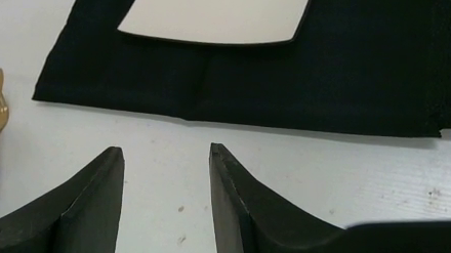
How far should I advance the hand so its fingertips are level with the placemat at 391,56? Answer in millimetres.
157 mm
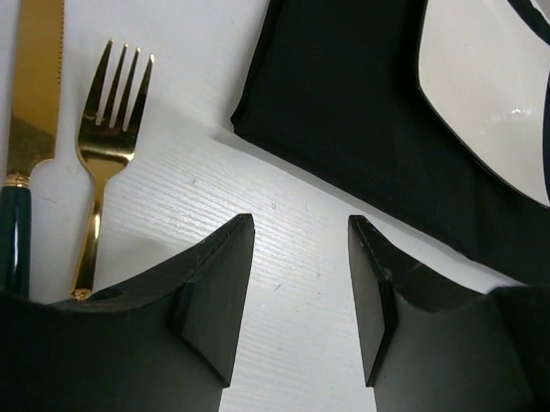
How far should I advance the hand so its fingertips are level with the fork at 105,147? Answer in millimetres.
38 mm
